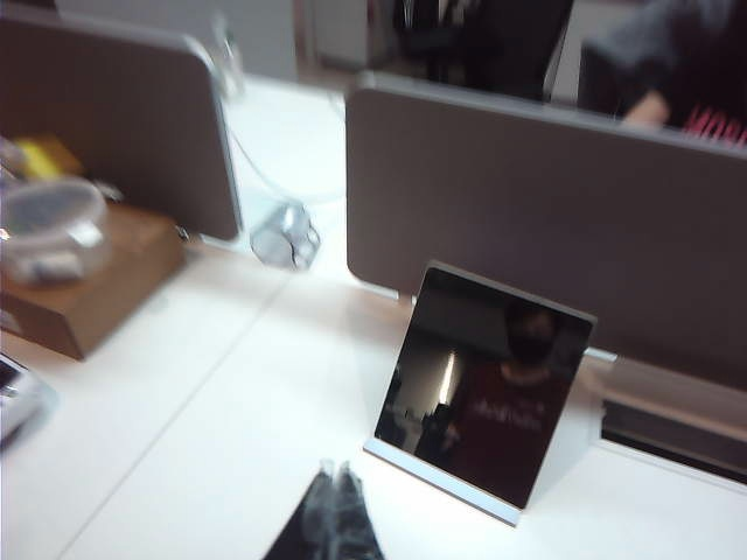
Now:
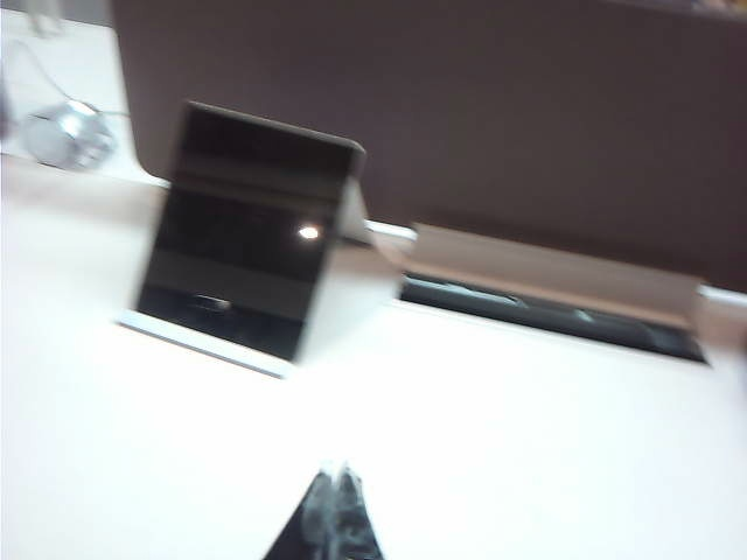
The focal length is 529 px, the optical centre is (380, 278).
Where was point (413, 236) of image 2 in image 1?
[613, 358]
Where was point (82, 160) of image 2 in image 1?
[297, 261]
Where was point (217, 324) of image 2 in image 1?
[452, 462]
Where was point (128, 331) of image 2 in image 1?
[376, 460]
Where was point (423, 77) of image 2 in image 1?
[655, 243]
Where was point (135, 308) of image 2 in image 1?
[380, 437]
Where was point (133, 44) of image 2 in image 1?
[371, 192]
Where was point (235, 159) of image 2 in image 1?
[475, 318]
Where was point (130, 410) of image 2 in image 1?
[395, 550]
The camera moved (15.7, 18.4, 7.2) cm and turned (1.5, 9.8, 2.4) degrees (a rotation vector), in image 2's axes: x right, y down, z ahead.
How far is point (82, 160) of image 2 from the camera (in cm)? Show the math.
Match in image 1: (297, 261)
Lens distortion: small
Without the rotation = (297, 261) rotated by (-1.5, -9.8, -2.4) degrees = (200, 280)
Shift in y = 280 - 160 = 120 px
Pixels from centre = 280 - 278 = 2 px
Depth = (focal length * move down - pixels from centre * move ahead) / shift = (529 * 18.4 - 2 * 7.2) / 120 = (9733.6 - 14.4) / 120 = 9719.2 / 120 = 81.0 cm
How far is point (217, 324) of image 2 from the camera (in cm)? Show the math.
Match in image 1: (452, 462)
Lens distortion: small
Without the rotation = (452, 462) rotated by (-1.5, -9.8, -2.4) degrees = (369, 475)
Shift in x = 369 - 217 = 152 px
Pixels from centre = 369 - 380 = -11 px
Depth = (focal length * move right - pixels from centre * move ahead) / shift = (529 * 15.7 - (-11) * 7.2) / 152 = (8305.3 - (-79.2)) / 152 = 8384.5 / 152 = 55.2 cm
